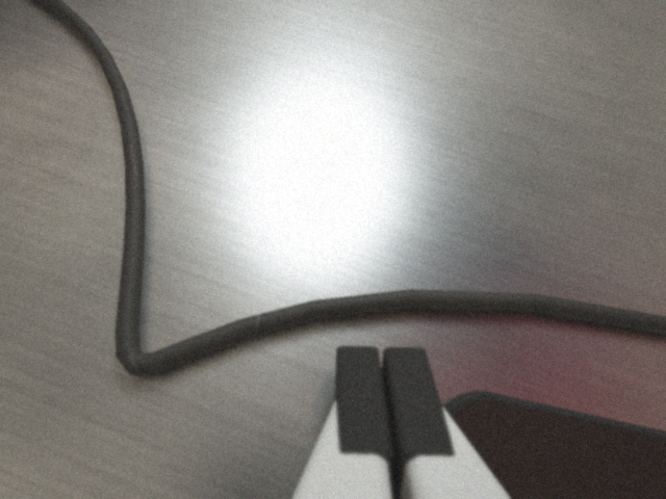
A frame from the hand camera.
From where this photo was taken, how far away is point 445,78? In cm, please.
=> Around 15 centimetres.
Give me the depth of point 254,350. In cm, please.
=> Around 9 centimetres.
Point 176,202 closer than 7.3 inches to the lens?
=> Yes.
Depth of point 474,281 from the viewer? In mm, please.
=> Around 102 millimetres.
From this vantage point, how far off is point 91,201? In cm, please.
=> Around 10 centimetres.
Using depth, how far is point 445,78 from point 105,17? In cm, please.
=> Around 13 centimetres.
